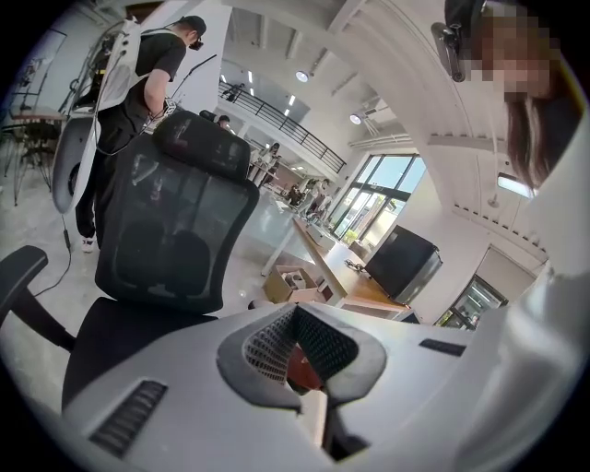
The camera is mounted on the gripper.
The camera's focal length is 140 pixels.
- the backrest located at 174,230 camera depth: 0.4 m
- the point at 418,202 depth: 3.1 m
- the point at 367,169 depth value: 5.8 m
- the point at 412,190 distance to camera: 3.6 m
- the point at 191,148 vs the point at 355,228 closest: the point at 191,148
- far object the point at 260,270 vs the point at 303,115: the point at 303,115
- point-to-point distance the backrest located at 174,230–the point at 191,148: 0.3 m
